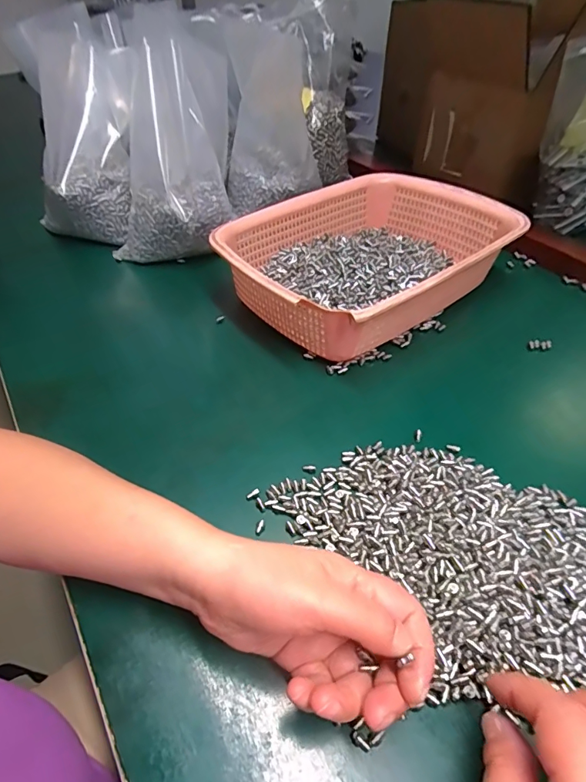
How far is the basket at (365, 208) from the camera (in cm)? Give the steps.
Edges: (262, 320), (500, 202)
Actual size ≈ 28.5 cm
Apparent size = √((500 − 262)² + (320 − 202)²) = 266 px
Focal length ≈ 440 px
Depth = focal length × actual size ÷ apparent size = 440 × 28.5 ÷ 266 = 47.1 cm
